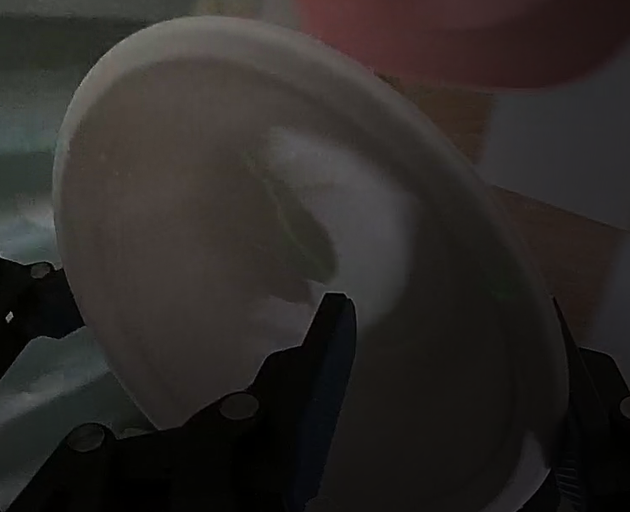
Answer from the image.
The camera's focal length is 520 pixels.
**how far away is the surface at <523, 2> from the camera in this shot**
Roughly 19.1 centimetres

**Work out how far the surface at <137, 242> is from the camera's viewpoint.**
Roughly 14.6 centimetres

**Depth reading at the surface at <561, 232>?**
Roughly 21.0 centimetres

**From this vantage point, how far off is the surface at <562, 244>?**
Roughly 21.1 centimetres

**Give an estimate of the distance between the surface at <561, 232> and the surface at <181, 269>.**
Roughly 15.8 centimetres

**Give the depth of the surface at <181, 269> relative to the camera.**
Roughly 15.6 centimetres

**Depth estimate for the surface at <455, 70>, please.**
Roughly 21.7 centimetres

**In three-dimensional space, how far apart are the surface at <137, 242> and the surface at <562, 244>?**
Roughly 17.2 centimetres

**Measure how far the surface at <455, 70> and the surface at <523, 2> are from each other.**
Roughly 4.4 centimetres

